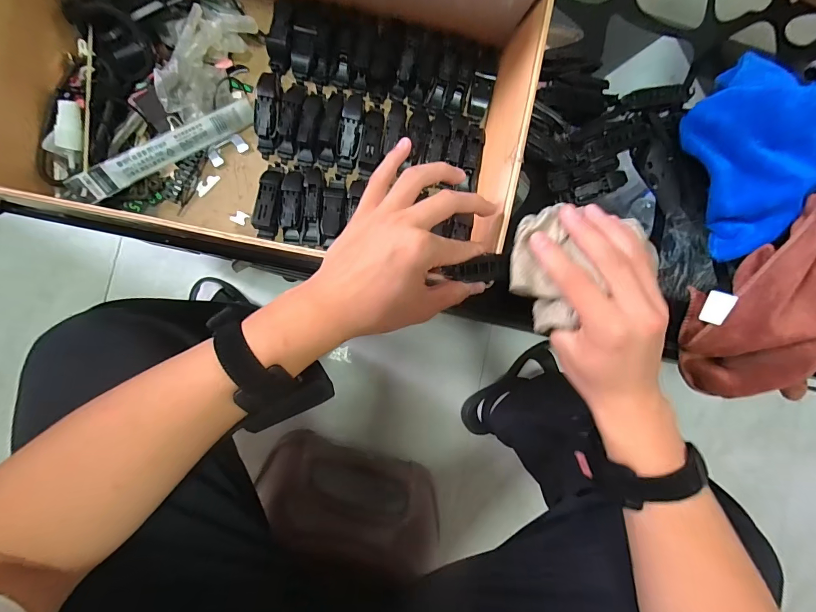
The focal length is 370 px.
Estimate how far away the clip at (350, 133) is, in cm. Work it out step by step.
Endpoints: (356, 93), (343, 174)
True span: about 8.4 cm
Span in pixels = sqrt((356 - 343)^2 + (174 - 93)^2) = 82 px
Distance = focal length * true span / span in pixels = 370 * 8.4 / 82 = 37.9 cm
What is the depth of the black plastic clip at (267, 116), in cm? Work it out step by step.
Endpoints: (270, 72), (264, 159)
True span: about 8.7 cm
Span in pixels = sqrt((270 - 264)^2 + (159 - 72)^2) = 87 px
Distance = focal length * true span / span in pixels = 370 * 8.7 / 87 = 37.0 cm
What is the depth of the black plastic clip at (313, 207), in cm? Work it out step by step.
Endpoints: (315, 168), (312, 247)
True span: about 8.0 cm
Span in pixels = sqrt((315 - 312)^2 + (247 - 168)^2) = 79 px
Distance = focal length * true span / span in pixels = 370 * 8.0 / 79 = 37.5 cm
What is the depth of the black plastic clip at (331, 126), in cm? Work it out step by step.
Endpoints: (334, 93), (324, 169)
True span: about 7.7 cm
Span in pixels = sqrt((334 - 324)^2 + (169 - 93)^2) = 77 px
Distance = focal length * true span / span in pixels = 370 * 7.7 / 77 = 37.0 cm
